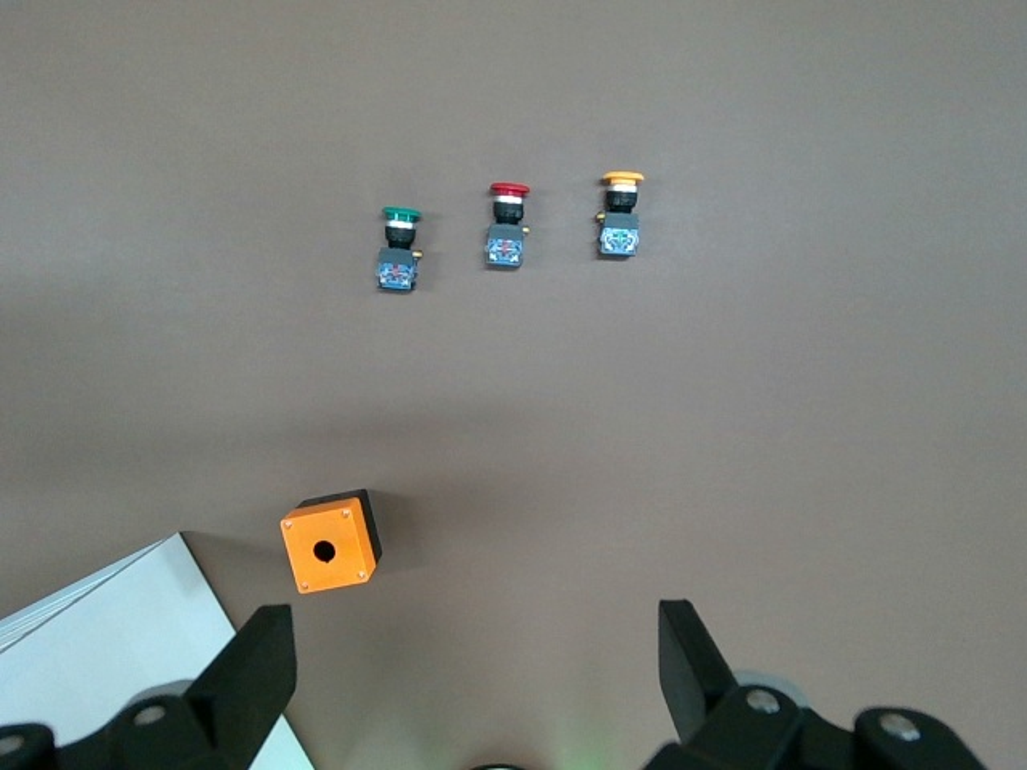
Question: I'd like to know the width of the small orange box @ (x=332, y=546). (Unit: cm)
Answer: 9 cm

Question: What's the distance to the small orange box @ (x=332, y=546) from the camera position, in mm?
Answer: 613 mm

